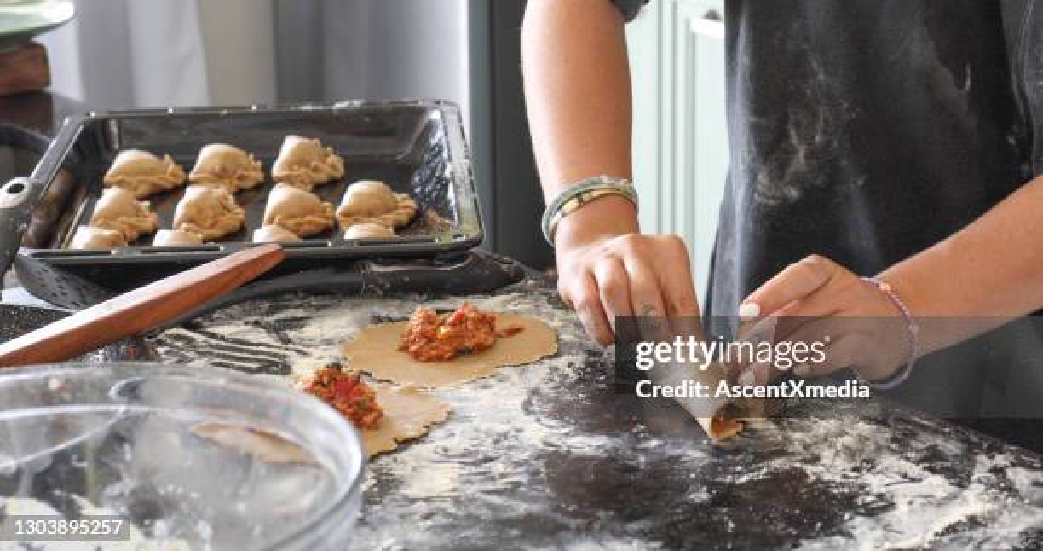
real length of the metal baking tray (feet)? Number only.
1.1

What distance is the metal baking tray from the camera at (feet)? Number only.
6.2

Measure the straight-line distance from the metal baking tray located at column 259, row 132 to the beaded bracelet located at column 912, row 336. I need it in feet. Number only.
2.4

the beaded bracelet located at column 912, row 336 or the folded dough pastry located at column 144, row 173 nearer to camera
beaded bracelet

